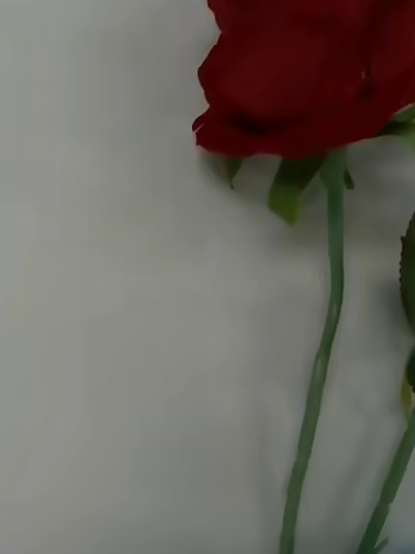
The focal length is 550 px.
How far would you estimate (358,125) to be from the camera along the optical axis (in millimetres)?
151

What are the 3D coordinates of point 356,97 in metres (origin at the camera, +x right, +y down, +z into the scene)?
(0.040, -0.048, 0.153)

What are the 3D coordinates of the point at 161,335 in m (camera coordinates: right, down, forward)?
(-0.017, 0.022, 0.207)

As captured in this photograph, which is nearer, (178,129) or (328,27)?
(328,27)

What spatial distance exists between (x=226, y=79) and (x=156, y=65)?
0.049 metres

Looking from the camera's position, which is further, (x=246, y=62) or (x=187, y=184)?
(x=187, y=184)

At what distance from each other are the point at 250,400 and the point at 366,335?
0.052 meters

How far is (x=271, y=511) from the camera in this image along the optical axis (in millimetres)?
216

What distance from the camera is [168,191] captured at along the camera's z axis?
205 millimetres

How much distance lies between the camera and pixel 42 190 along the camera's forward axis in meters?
0.199

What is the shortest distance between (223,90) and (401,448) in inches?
6.08

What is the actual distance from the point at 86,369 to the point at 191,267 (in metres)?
0.055

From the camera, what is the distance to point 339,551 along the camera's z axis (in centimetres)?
22.0

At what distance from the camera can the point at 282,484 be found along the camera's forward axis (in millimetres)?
216

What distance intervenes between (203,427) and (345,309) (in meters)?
0.071

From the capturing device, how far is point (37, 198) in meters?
0.199

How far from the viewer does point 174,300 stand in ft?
0.679

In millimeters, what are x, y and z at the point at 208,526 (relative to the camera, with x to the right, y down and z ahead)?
(0, 100, 213)

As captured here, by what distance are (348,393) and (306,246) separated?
0.199 ft

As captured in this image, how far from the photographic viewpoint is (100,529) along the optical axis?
0.208m

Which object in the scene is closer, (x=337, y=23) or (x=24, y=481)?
(x=337, y=23)
